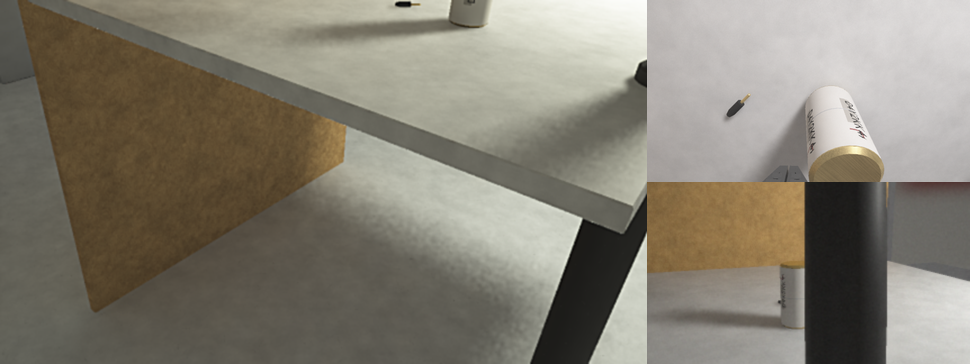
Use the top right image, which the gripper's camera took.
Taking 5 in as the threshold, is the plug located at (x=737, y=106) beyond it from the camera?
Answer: yes
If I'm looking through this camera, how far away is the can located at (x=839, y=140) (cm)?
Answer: 16.7 cm
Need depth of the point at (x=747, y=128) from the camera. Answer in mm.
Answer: 291 mm
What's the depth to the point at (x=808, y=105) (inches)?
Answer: 9.8 in
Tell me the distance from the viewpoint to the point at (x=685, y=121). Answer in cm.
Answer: 28.1 cm
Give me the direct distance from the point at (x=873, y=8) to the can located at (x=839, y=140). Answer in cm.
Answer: 15.3 cm
